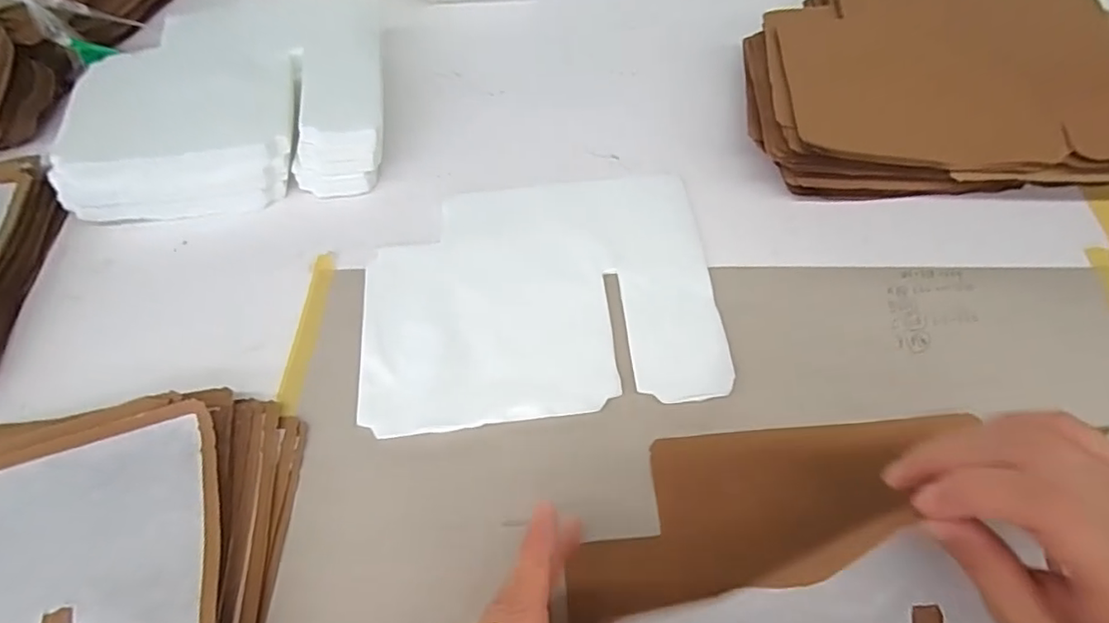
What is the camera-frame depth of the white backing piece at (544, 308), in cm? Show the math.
Edge pixels: (360, 334), (713, 291)
True span parallel to the image plane ≈ 24.3 cm
Span in pixels = √((713 − 360)² + (334 − 291)²) = 356 px
Focal length ≈ 570 px
Distance from the camera = focal length × true span ÷ span in pixels = 570 × 24.3 ÷ 356 = 38.9 cm
